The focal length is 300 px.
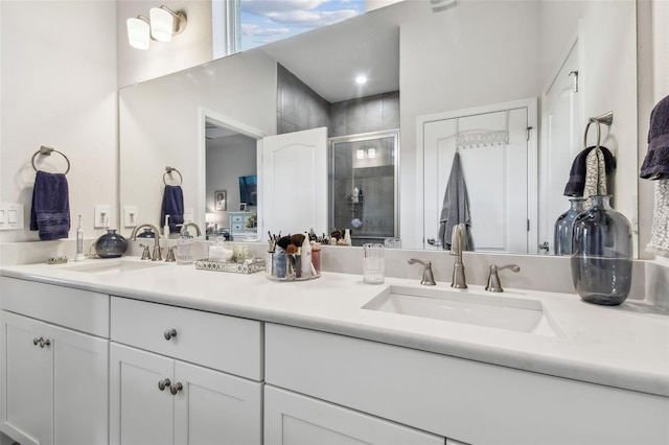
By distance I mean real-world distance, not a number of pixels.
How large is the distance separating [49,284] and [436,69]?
67.4 inches

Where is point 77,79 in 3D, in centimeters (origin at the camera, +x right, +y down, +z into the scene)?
(-146, -81, 172)

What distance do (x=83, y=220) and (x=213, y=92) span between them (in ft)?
3.49

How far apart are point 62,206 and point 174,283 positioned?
41.1 inches

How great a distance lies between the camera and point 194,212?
1740mm

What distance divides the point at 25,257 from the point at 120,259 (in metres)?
0.39

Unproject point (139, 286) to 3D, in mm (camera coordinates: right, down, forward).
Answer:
(-650, 214, 1012)

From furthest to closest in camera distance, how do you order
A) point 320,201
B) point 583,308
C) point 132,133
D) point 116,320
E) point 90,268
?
point 132,133 > point 90,268 > point 320,201 > point 116,320 > point 583,308

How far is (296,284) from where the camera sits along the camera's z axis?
1.08 m

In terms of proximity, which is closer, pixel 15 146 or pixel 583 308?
pixel 583 308

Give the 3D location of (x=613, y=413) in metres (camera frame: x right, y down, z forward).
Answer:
(0.45, 0.31, 0.49)

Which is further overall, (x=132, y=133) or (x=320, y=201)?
(x=132, y=133)

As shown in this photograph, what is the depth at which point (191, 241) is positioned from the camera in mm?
1601

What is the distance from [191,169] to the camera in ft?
5.79

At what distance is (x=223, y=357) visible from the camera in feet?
2.74

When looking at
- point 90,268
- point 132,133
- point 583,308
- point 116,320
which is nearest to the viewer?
point 583,308

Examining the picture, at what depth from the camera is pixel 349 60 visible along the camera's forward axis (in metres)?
1.31

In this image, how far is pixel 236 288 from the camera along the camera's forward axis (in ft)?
3.29

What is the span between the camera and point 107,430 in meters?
1.05

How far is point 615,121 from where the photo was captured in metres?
0.89

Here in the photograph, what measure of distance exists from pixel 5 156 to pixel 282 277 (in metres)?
1.49

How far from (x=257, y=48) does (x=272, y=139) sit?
480mm

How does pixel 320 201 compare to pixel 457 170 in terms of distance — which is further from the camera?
pixel 320 201
